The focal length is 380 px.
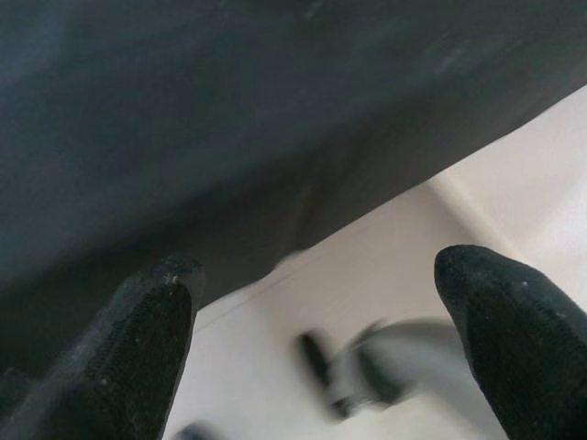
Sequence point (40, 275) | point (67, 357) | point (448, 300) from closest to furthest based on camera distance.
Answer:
point (67, 357) < point (448, 300) < point (40, 275)

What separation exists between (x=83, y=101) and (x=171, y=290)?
0.13 metres

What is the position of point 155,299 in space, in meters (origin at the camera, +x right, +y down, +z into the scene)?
(-0.028, 0.016, 0.074)

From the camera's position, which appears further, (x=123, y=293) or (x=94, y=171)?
(x=94, y=171)

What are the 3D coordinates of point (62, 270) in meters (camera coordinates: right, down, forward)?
(-0.085, 0.018, 0.135)

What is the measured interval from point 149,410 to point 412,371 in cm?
37.1

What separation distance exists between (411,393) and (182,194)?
0.37 meters

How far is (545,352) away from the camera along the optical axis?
0.06 metres

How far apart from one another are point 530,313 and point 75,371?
76 mm

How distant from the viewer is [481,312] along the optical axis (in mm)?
78

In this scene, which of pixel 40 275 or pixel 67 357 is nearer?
pixel 67 357

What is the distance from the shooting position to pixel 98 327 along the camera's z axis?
0.07 metres

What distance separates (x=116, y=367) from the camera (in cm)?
6.1

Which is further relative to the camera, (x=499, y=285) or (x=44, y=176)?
(x=44, y=176)

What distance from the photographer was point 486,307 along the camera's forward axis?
0.252ft

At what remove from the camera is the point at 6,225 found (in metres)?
0.13

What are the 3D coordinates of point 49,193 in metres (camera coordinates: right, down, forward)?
(-0.096, -0.011, 0.143)

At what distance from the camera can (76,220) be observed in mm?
142

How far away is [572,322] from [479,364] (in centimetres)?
2.3

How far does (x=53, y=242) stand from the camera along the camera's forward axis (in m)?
0.14

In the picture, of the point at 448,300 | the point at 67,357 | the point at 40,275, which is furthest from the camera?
the point at 40,275

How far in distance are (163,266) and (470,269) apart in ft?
0.23

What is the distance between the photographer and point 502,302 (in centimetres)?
7.2
